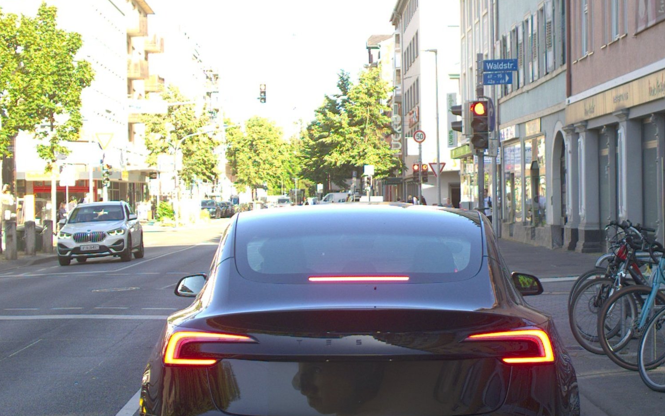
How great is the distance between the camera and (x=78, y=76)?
51993 mm

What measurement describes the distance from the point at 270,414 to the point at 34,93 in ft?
129

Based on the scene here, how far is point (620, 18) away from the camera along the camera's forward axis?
34939mm

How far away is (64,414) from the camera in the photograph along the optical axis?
1059 centimetres

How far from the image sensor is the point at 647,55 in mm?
31518

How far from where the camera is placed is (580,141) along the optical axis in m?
39.1

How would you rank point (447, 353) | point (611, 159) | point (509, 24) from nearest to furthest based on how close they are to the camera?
point (447, 353) < point (611, 159) < point (509, 24)

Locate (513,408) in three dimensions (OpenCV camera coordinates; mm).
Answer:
(686, 754, 5719)

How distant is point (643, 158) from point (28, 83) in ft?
63.6

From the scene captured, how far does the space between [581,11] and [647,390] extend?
96.2ft

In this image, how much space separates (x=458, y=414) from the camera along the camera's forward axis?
571cm

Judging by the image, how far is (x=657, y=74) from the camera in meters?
30.1

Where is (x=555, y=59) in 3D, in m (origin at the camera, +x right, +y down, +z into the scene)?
(6.60, -4.36, 44.90)

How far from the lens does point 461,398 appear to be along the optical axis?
580 cm

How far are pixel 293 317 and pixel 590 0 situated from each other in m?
34.1

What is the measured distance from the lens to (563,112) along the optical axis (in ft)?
141

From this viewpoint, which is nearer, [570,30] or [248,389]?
[248,389]

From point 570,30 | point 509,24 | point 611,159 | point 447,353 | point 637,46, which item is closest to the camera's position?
point 447,353

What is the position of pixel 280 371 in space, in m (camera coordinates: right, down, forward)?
(-0.20, 0.62, 5.79)

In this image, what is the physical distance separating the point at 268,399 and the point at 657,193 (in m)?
27.4

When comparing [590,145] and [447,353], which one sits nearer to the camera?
[447,353]

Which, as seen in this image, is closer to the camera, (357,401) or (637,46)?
(357,401)

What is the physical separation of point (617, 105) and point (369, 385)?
29.6 metres
